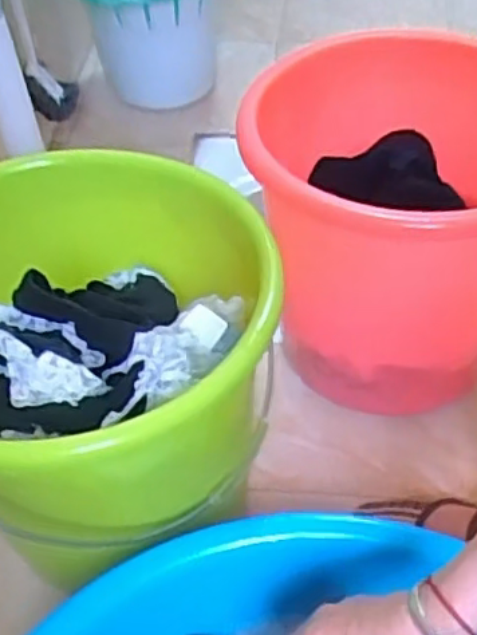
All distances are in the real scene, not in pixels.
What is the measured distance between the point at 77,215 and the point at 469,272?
0.344 meters

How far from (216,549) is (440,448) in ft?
1.130

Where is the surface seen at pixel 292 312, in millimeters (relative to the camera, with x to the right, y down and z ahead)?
(54, -3, 758)

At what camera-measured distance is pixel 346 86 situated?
83.0 centimetres

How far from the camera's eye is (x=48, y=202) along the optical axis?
2.290 feet

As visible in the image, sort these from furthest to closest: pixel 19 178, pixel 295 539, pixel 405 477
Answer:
1. pixel 405 477
2. pixel 19 178
3. pixel 295 539

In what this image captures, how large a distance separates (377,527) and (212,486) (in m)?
0.132

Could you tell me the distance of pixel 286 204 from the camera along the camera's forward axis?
65.5 centimetres

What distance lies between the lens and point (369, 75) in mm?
824

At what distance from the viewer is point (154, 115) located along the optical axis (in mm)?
1286

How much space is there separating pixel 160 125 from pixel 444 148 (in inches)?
21.77

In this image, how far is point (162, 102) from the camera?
126.9 cm

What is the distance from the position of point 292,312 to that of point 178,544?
0.274m

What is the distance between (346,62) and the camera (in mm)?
812

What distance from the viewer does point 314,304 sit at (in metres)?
0.730

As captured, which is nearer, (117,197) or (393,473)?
(117,197)

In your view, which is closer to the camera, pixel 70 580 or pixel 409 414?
pixel 70 580

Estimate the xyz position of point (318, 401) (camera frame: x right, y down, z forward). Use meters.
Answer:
(0.089, 0.093, 0.849)

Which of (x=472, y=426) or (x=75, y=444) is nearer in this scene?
(x=75, y=444)

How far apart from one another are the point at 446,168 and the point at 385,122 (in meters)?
0.098

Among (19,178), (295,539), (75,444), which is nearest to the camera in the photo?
(75,444)

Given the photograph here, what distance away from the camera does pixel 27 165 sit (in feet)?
2.232

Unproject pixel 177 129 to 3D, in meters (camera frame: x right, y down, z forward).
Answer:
(-0.095, -0.299, 1.313)
